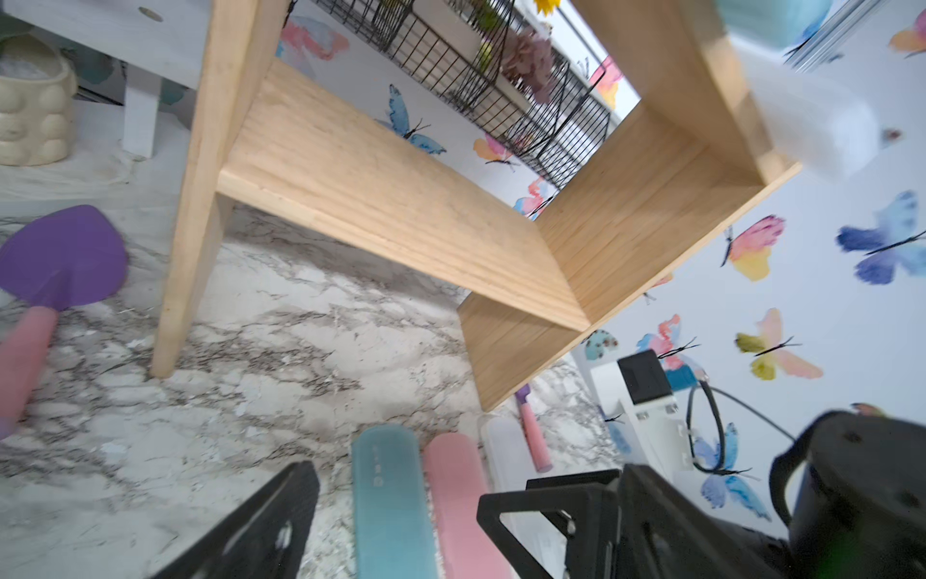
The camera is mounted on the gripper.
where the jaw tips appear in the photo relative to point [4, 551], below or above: Above.
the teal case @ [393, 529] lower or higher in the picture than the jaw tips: Lower.
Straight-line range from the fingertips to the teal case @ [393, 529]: 28.1 centimeters.
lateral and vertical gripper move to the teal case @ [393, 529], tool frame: Left: 7.1 centimeters / down: 24.2 centimeters.
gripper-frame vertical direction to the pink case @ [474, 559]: Down.
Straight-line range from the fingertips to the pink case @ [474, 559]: 32.4 centimeters.
